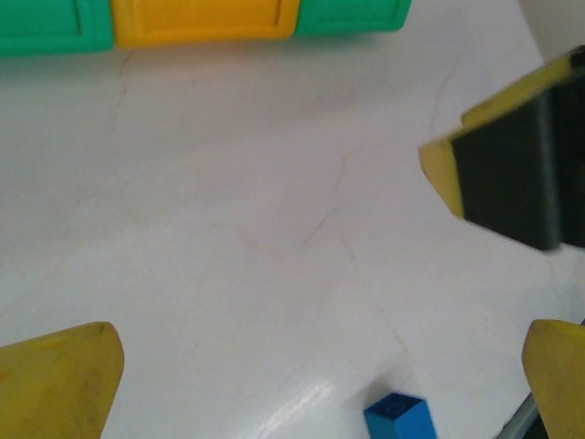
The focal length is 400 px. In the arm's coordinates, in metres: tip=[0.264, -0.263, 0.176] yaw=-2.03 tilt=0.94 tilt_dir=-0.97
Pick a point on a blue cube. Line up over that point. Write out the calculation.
Blue cube: pixel (400, 417)
Where the gripper would land: (162, 337)
Offset right in the picture ≈ 0.144 m
Offset up in the picture ≈ -0.050 m
Picture right, in the arm's axes = (cos(yaw), sin(yaw)) = (cos(-2.03), sin(-2.03)) = (-0.443, -0.896)
Picture up, in the arm's axes = (-sin(yaw), cos(yaw)) = (0.896, -0.443)
Move = offset right * picture right + offset up * picture up = 0.144 * (-0.443, -0.896) + (-0.050) * (0.896, -0.443) = (-0.109, -0.107) m
Goal = tip + move = (0.264, -0.263) + (-0.109, -0.107) = (0.155, -0.370) m
Length of the move = sqrt((-0.109)^2 + (-0.107)^2) = 0.153 m
Lined up before moving (within 0.02 m)? 0.153 >= 0.02, so no
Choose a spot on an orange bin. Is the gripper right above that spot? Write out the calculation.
Orange bin: pixel (158, 15)
Where the gripper would land: (162, 337)
Offset right in the picture ≈ -0.031 m
Offset up in the picture ≈ 0.167 m
Picture right, in the arm's axes = (cos(yaw), sin(yaw)) = (cos(-2.03), sin(-2.03)) = (-0.443, -0.896)
Picture up, in the arm's axes = (-sin(yaw), cos(yaw)) = (0.896, -0.443)
Move = offset right * picture right + offset up * picture up = -0.031 * (-0.443, -0.896) + 0.167 * (0.896, -0.443) = (0.163, -0.046) m
Goal = tip + move = (0.264, -0.263) + (0.163, -0.046) = (0.427, -0.309) m
Length of the move = sqrt(0.163^2 + (-0.046)^2) = 0.169 m
Lined up (within 0.02 m)? 0.169 >= 0.02, so no
